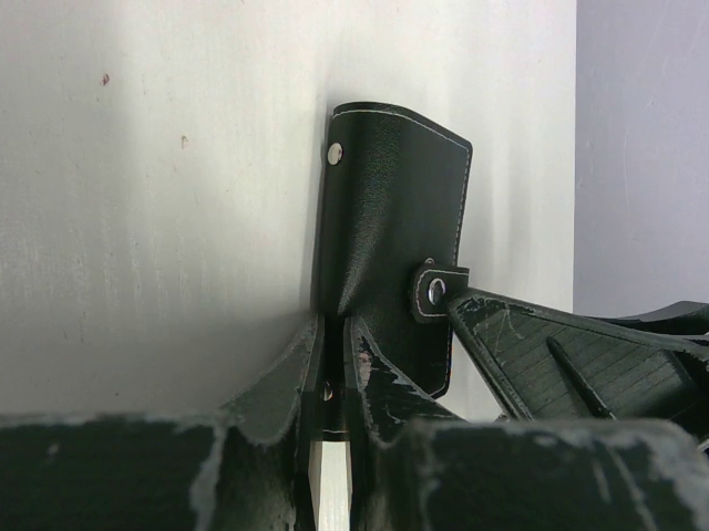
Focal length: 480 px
Q1. quick check: the surface at 622,500 or the surface at 630,191 closer to cam? Tell me briefly.
A1. The surface at 622,500.

Q2. For the log: distance between the surface at 335,137 and the surface at 517,288? Tell me briefly.
A2. Roughly 230mm in a straight line.

Q3. What's the as-the-crow-flies distance from the surface at 699,413 to the surface at 366,312? Answer in a sentence.
A3. The distance is about 116mm.

Q4. Please report how much more distance separates the camera from the surface at 335,137 than from the surface at 18,143. Answer in a sentence.
A4. It's 64mm deeper.

Q5. Estimate how far the surface at 18,143 lies from the surface at 630,191 in the physical scene. Tell me briefly.
A5. Close to 564mm.

Q6. hey which is further back, the surface at 517,288 or the surface at 366,312
Answer in a sentence.
A6. The surface at 517,288 is further away.

